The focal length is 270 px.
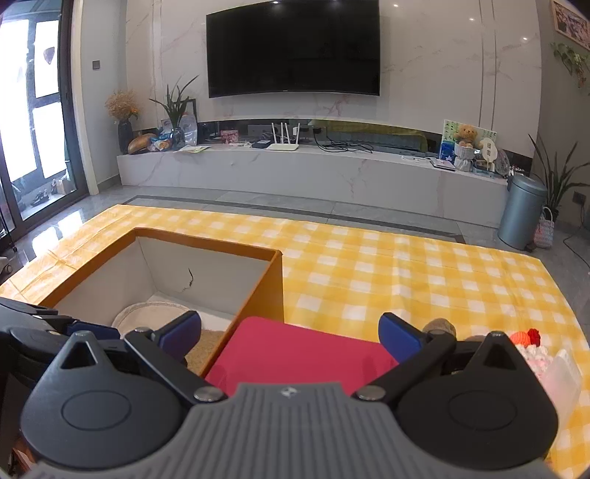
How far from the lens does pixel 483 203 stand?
1331 mm

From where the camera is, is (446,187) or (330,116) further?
(330,116)

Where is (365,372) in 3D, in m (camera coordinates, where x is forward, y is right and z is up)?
(0.143, 0.042, -0.072)

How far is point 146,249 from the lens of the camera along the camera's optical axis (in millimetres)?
324

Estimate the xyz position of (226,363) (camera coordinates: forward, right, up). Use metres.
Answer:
(0.151, -0.039, -0.069)

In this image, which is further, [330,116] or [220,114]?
[220,114]

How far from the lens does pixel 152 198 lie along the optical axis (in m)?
1.846

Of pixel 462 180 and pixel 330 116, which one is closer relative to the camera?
pixel 462 180

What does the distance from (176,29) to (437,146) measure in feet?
6.981

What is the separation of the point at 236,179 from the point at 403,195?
3.520 feet

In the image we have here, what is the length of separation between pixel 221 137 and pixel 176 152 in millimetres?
360

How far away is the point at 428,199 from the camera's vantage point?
1.454 m

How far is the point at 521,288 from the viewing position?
0.345m

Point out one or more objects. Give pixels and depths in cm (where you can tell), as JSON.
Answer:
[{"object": "little orange knitted toy", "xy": [525, 337]}, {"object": "yellow checked tablecloth", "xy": [405, 265], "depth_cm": 41.9}, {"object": "red cloth", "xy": [295, 353], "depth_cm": 15.8}]

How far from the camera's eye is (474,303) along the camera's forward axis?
33.3cm

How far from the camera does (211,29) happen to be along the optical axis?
1401 millimetres

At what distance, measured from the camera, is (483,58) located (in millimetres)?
1068

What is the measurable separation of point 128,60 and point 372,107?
85.68 inches
